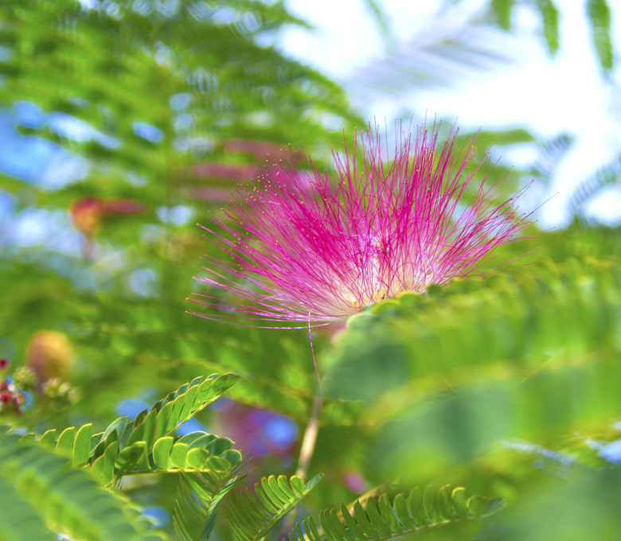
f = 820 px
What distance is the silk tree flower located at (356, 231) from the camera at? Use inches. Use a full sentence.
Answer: The photo places the silk tree flower located at (356, 231) at a depth of 5 inches.
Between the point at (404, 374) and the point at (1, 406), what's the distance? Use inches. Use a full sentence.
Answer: Going straight from the point at (404, 374) to the point at (1, 406) covers 3 inches.
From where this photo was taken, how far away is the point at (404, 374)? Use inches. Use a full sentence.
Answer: From where the picture was taken, the point at (404, 374) is about 3 inches away.
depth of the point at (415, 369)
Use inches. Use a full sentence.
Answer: From the viewpoint of this photo, the point at (415, 369) is 3 inches away.
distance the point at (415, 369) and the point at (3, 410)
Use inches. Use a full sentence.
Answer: The actual distance between the point at (415, 369) and the point at (3, 410) is close to 3 inches.
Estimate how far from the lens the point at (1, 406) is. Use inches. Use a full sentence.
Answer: Judging by eye, the point at (1, 406) is 5 inches from the camera.
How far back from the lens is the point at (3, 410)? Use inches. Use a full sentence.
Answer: The estimated depth of the point at (3, 410) from the camera is 5 inches.
